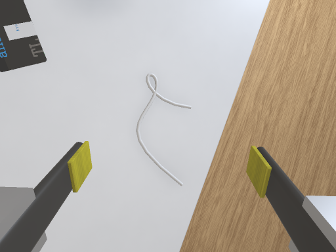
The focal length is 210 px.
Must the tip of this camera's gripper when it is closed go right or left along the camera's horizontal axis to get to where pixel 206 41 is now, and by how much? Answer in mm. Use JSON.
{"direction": "right", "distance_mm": 61}

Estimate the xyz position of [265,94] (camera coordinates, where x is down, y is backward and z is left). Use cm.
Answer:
(-16.9, -113.0, -51.7)

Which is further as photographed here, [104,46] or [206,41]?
[206,41]

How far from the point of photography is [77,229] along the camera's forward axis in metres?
0.276

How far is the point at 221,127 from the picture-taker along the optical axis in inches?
13.68

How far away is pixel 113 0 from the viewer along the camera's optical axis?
0.988 feet

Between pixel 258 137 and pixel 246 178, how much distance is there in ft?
0.726

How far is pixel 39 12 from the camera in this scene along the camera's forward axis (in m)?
0.271

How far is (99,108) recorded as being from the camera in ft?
0.951

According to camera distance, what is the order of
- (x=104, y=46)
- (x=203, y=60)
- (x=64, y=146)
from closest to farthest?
(x=64, y=146), (x=104, y=46), (x=203, y=60)

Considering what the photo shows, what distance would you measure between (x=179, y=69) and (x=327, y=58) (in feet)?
4.519

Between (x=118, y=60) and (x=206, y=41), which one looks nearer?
(x=118, y=60)

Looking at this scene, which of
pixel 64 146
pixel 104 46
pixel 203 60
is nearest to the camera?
pixel 64 146

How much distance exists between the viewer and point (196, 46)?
1.112ft

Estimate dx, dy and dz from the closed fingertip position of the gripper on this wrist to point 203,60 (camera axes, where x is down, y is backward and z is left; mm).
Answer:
(-125, -207, -57)

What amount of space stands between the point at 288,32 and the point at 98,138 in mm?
1308

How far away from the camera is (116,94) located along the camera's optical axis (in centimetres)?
29.7

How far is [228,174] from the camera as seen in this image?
104.3 cm

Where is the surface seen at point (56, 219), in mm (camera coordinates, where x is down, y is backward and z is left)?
(118, -268, 141)

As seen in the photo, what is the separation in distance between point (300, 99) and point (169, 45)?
115.7cm

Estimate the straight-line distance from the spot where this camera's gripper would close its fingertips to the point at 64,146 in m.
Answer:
0.194

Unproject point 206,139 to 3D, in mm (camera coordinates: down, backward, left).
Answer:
(21, -338, -61)

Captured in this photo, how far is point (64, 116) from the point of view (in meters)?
0.276

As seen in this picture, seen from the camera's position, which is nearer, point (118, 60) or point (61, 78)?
point (61, 78)

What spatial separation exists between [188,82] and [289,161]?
1.073 metres

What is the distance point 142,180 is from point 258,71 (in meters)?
1.034
